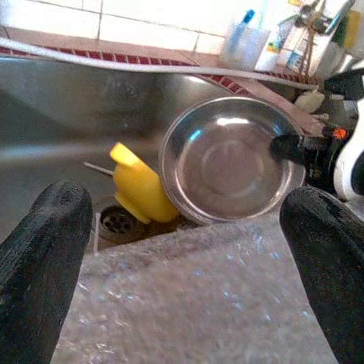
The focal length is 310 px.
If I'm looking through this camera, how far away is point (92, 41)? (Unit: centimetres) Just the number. 44.6
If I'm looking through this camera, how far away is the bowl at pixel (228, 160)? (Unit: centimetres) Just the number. 35.9
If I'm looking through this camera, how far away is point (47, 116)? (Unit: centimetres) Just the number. 40.4
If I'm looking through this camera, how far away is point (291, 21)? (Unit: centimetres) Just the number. 56.4
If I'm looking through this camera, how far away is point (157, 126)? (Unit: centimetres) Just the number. 51.5
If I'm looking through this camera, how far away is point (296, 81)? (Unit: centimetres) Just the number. 64.7
